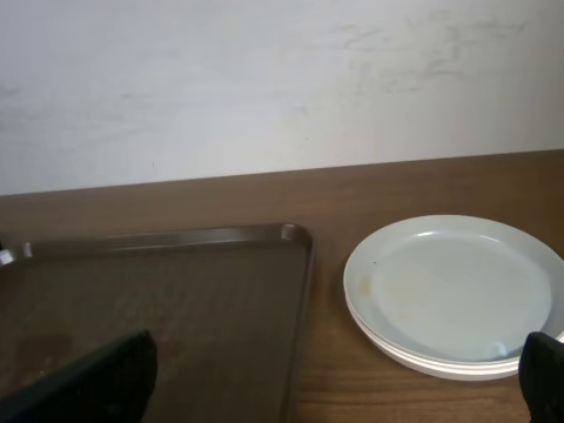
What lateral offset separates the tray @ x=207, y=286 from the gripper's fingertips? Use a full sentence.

Compared with the fingertips, the tray @ x=207, y=286 sits off to the side by 5.2 in left.

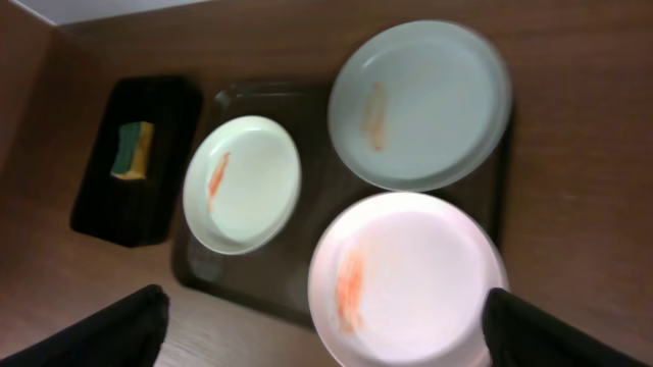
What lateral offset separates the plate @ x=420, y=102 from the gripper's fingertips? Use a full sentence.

Compared with the fingertips, the plate @ x=420, y=102 sits off to the side by 4.2 in right.

